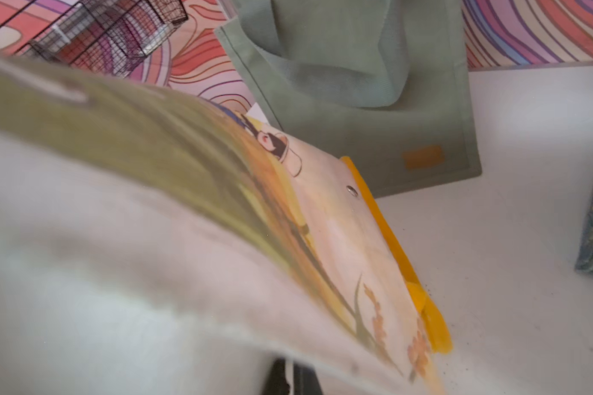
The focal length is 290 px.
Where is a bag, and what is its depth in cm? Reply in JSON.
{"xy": [346, 60], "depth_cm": 33.4}
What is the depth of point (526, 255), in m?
0.314
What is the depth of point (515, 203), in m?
0.352
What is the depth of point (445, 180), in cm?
41.3
